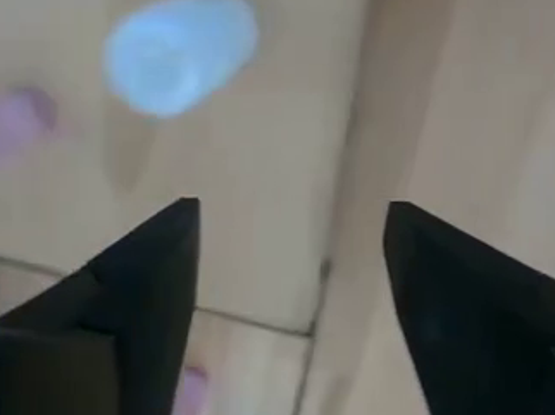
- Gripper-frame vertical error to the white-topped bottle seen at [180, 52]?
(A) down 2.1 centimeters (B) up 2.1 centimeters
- (B)
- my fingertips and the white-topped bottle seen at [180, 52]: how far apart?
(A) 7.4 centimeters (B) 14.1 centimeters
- (A)
